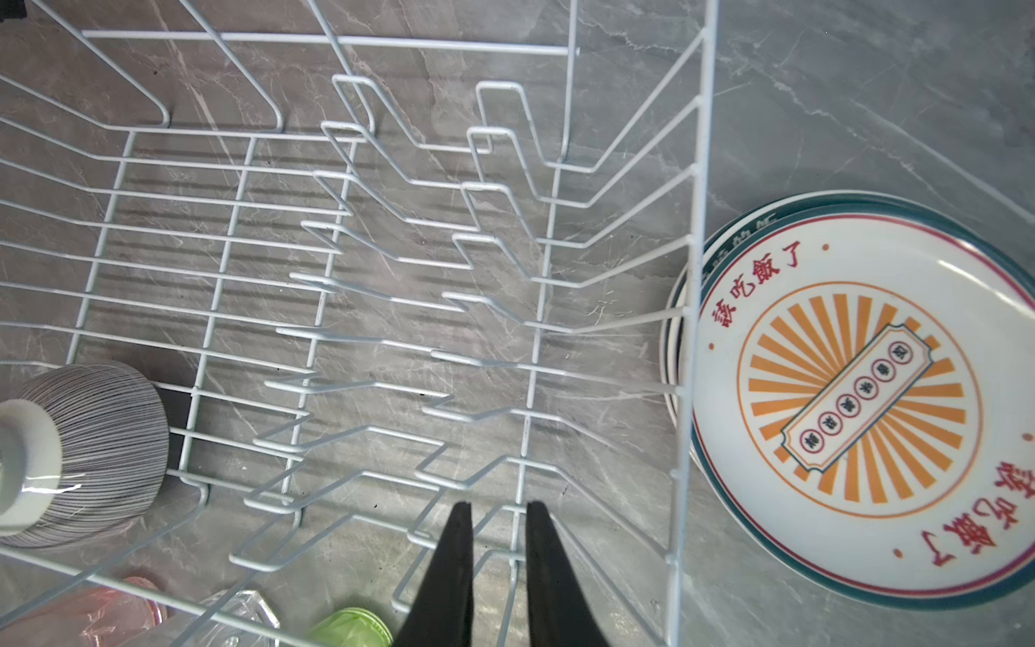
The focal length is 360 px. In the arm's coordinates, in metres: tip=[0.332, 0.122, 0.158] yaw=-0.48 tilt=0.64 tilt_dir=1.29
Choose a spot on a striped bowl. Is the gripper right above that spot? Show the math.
Striped bowl: pixel (95, 438)
Where the gripper would land: (534, 432)
Offset right in the picture ≈ -0.261 m
Offset up in the picture ≈ -0.001 m
Picture right, in the arm's axes = (cos(yaw), sin(yaw)) = (cos(-0.48), sin(-0.48)) = (0.887, -0.462)
Picture up, in the arm's axes = (-sin(yaw), cos(yaw)) = (0.462, 0.887)
Move = offset right × picture right + offset up × picture up = -0.261 × (0.887, -0.462) + (-0.001) × (0.462, 0.887) = (-0.232, 0.120) m
Goal = tip + move = (0.332, 0.122) + (-0.232, 0.120) = (0.100, 0.242) m
Distance to move = √((-0.232)² + 0.120²) = 0.261 m
Lined up (within 0.02 m)? 0.261 ≥ 0.02, so no
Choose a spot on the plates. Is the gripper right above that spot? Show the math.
Plates: pixel (839, 392)
Where the gripper would land: (534, 432)
Offset right in the picture ≈ 0.163 m
Offset up in the picture ≈ 0.025 m
Picture right, in the arm's axes = (cos(yaw), sin(yaw)) = (cos(-0.48), sin(-0.48)) = (0.887, -0.462)
Picture up, in the arm's axes = (-sin(yaw), cos(yaw)) = (0.462, 0.887)
Move = offset right × picture right + offset up × picture up = 0.163 × (0.887, -0.462) + 0.025 × (0.462, 0.887) = (0.156, -0.053) m
Goal = tip + move = (0.332, 0.122) + (0.156, -0.053) = (0.488, 0.069) m
Distance to move = √(0.156² + (-0.053)²) = 0.165 m
Lined up (within 0.02 m)? 0.165 ≥ 0.02, so no
